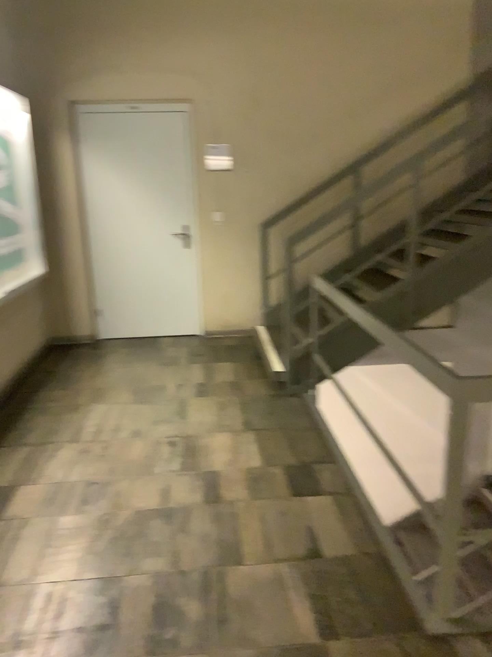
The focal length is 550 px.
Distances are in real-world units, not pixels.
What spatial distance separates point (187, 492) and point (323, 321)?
235cm

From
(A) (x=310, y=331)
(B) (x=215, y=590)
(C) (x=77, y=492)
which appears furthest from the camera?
(A) (x=310, y=331)

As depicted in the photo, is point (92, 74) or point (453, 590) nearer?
point (453, 590)

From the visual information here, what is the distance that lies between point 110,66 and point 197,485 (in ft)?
12.4

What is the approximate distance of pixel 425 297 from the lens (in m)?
3.81

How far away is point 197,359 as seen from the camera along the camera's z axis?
4793 millimetres

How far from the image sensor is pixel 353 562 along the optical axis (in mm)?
2191

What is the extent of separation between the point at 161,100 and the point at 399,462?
380 cm

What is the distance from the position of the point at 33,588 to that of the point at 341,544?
1.24 meters

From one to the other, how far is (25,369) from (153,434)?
4.97ft

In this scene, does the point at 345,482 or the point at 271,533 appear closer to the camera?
the point at 271,533

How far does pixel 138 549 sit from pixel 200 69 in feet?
13.3

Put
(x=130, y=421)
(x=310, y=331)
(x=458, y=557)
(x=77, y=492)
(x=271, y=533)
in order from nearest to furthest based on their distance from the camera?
(x=458, y=557) → (x=271, y=533) → (x=77, y=492) → (x=130, y=421) → (x=310, y=331)

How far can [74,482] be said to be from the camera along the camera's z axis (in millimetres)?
2844

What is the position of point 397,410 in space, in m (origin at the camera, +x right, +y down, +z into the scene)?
(0.72, 0.42, 2.58)

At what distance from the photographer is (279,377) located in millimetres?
4195

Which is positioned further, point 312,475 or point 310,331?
point 310,331

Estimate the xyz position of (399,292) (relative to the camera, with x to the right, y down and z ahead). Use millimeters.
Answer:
(1104, -204, 3895)

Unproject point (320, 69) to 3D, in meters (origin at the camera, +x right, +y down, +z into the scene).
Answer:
(0.68, -2.26, 4.90)

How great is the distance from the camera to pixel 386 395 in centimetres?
274

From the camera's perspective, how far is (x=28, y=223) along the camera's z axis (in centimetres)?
420

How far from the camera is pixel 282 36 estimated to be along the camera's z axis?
4836 millimetres

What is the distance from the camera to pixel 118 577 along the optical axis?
214 centimetres
